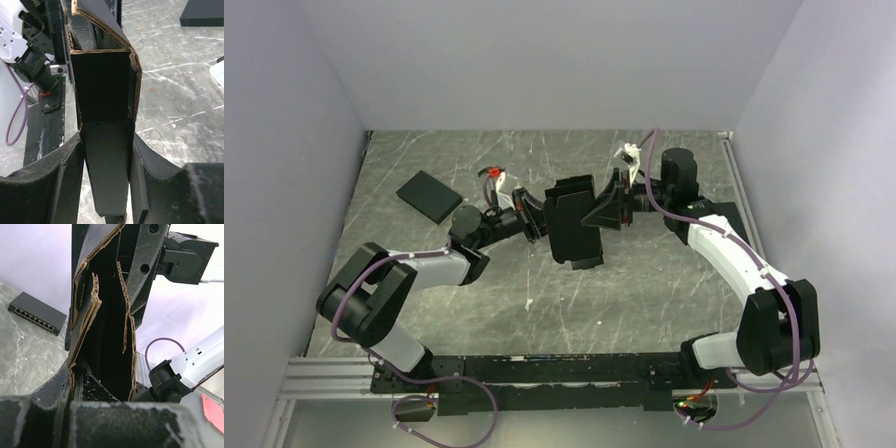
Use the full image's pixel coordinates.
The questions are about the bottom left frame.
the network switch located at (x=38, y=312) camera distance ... 58.7 centimetres
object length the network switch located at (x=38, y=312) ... 15.6 centimetres
